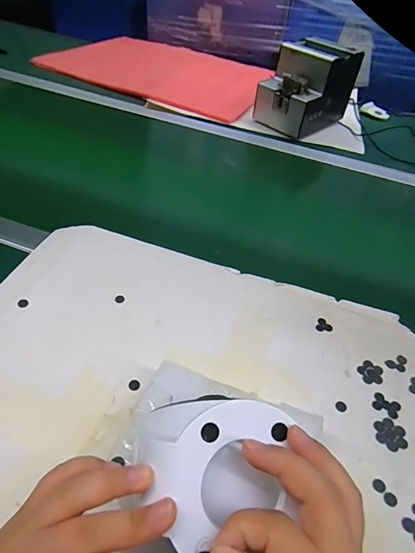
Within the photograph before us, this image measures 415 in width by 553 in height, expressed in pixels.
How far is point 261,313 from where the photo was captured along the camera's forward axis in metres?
0.421

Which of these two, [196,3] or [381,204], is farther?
[381,204]

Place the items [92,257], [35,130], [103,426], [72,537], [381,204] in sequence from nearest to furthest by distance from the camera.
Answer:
1. [72,537]
2. [103,426]
3. [92,257]
4. [35,130]
5. [381,204]

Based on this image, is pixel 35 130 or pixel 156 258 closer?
pixel 156 258

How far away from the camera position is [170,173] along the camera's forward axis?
46.03 inches

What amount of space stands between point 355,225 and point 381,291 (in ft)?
0.762

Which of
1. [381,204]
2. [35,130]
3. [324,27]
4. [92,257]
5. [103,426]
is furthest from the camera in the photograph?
[381,204]

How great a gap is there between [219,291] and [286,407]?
0.167 m

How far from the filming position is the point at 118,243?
1.543ft

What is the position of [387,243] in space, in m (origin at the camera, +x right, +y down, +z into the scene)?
(0.574, -0.104, 1.169)

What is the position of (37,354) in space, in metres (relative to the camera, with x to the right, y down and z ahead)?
(-0.168, 0.077, 0.363)

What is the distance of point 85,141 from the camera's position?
95.7cm

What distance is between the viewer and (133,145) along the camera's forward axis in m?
1.063

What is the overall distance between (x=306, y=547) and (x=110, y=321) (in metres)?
0.287

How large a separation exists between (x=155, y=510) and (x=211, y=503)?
0.126 feet

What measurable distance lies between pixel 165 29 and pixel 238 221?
62.4 cm

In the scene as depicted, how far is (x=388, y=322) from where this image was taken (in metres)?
0.426

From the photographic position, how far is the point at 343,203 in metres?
1.221

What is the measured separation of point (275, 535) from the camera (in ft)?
0.546

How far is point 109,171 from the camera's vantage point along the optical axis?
41.90 inches

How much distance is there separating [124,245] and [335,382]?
11.65 inches

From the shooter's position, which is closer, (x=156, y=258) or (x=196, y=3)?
(x=156, y=258)

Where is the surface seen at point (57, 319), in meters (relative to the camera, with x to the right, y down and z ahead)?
(-0.160, 0.046, 0.393)
